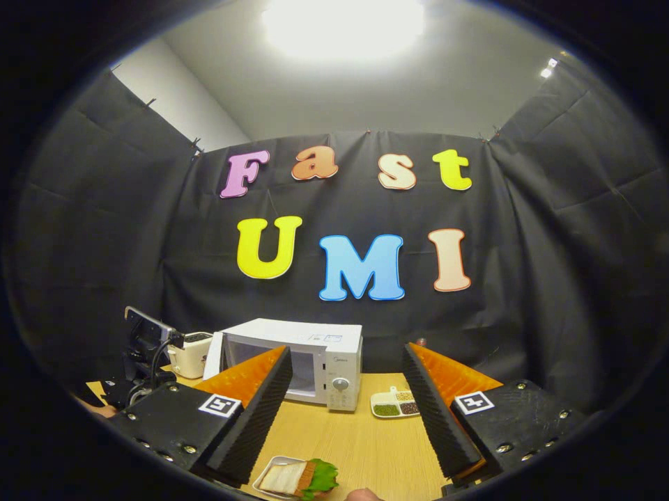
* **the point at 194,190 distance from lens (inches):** 41.8
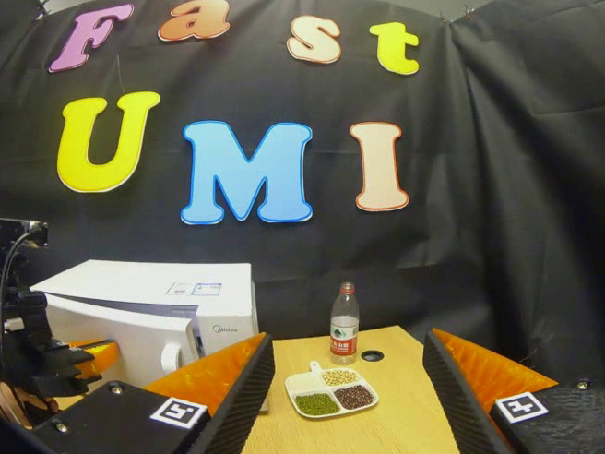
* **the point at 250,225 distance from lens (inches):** 28.7
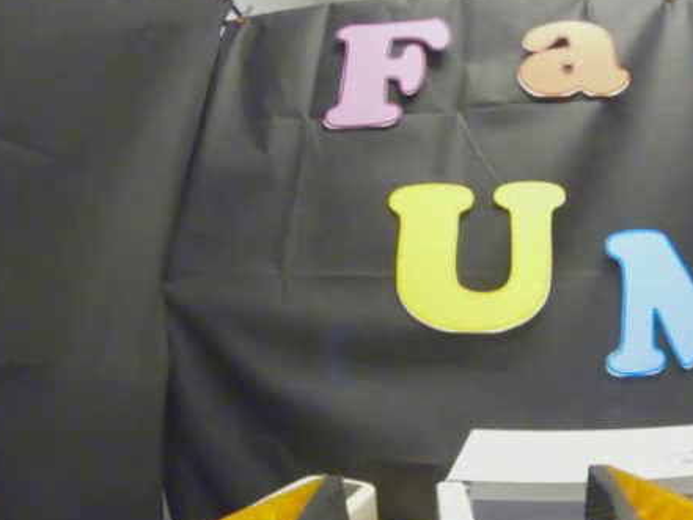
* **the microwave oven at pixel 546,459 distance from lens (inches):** 23.5
